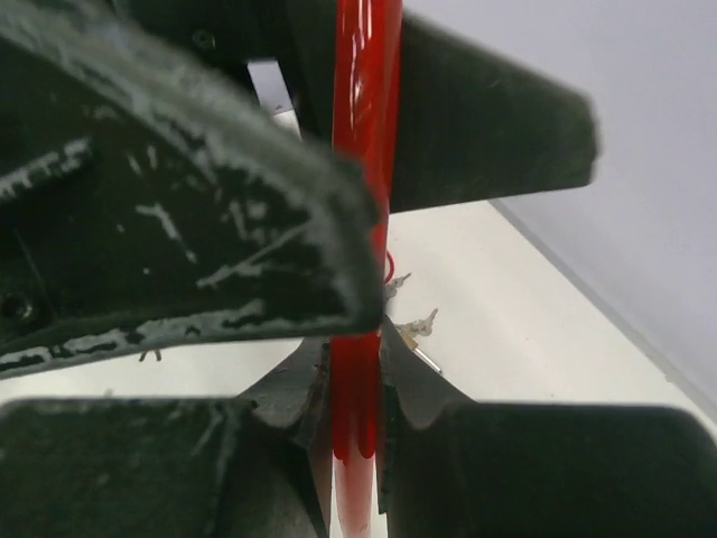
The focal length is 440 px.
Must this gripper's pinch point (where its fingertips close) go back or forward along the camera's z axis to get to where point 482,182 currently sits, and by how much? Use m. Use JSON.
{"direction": "back", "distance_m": 0.057}

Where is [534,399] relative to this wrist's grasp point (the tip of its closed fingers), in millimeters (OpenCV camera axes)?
(204, 130, 353)

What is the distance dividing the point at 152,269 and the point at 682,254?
0.587 metres

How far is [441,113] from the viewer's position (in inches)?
3.65

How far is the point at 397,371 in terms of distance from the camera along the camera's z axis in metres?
0.093

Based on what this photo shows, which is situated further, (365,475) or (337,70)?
(365,475)

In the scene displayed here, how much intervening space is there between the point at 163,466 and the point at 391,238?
0.608 meters

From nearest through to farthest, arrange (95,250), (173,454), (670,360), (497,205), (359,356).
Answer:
(173,454) → (95,250) → (359,356) → (670,360) → (497,205)

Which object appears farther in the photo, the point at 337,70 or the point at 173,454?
the point at 337,70

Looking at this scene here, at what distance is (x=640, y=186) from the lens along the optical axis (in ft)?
1.667

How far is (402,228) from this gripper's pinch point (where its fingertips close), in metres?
0.506

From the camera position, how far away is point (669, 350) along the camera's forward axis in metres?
0.550

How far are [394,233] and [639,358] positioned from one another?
0.357 meters

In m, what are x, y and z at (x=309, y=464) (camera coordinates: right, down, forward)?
(-0.007, 0.027, 0.061)

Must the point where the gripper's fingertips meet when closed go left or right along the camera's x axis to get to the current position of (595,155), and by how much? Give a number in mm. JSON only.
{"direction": "right", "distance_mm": 44}

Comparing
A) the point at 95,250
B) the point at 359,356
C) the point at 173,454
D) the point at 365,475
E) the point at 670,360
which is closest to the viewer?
the point at 173,454

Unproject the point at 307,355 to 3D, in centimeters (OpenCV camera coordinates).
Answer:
(-1.2, 2.0, 10.4)

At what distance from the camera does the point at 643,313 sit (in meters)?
0.564

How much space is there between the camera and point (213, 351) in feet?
1.663

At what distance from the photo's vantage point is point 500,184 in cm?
9.0

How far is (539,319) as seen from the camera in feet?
1.868

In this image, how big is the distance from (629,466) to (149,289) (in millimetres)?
68

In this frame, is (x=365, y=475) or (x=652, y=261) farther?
(x=652, y=261)

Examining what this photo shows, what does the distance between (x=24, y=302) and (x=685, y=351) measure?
0.659 meters

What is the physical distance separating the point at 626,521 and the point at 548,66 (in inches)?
24.78

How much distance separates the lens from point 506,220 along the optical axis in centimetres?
67.8

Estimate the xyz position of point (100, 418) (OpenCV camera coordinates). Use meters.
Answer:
(-0.020, 0.011, 0.034)
